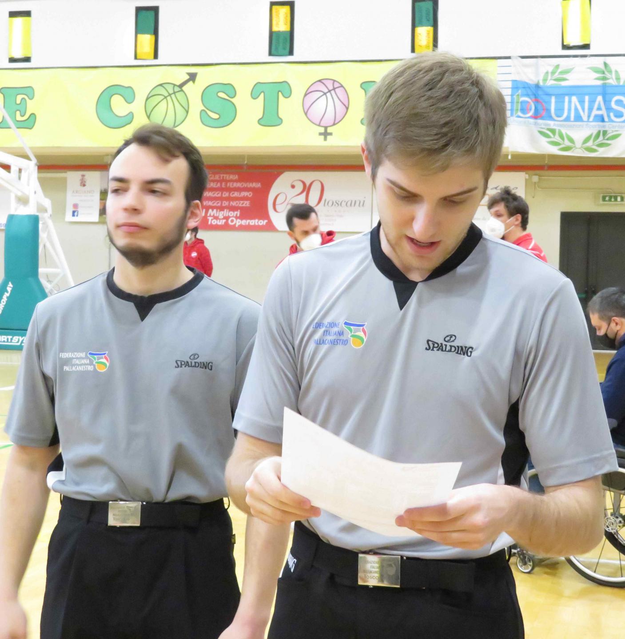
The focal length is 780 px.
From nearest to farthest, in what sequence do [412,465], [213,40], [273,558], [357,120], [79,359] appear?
[412,465] → [273,558] → [79,359] → [357,120] → [213,40]

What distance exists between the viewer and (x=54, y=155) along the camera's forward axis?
1355 cm

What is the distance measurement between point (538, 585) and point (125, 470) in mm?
2741

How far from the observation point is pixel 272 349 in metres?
1.28

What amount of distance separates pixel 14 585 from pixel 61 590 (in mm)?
105

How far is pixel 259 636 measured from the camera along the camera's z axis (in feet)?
4.58

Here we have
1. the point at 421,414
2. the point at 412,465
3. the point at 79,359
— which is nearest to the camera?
the point at 412,465

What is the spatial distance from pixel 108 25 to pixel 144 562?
1283 centimetres

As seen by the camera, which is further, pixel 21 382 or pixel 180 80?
pixel 180 80

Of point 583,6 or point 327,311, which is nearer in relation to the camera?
point 327,311

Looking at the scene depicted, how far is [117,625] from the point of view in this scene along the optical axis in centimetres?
162

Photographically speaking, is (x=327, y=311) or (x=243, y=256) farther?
(x=243, y=256)

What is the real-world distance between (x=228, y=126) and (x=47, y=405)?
9629 millimetres

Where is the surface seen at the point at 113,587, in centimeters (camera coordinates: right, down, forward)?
(-42, 56, 163)

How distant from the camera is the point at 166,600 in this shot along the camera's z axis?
162 cm

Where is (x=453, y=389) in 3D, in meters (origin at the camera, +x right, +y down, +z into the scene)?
(0.21, 0.11, 1.18)

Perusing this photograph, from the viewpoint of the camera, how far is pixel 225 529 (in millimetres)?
1708

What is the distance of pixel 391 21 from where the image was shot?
38.8 feet

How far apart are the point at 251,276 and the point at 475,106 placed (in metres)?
12.1

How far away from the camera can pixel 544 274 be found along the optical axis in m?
1.18

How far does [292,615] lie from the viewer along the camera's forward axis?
4.18 feet

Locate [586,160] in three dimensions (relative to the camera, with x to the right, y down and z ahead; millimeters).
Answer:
(4168, -2422, 11867)

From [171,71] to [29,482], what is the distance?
10116mm
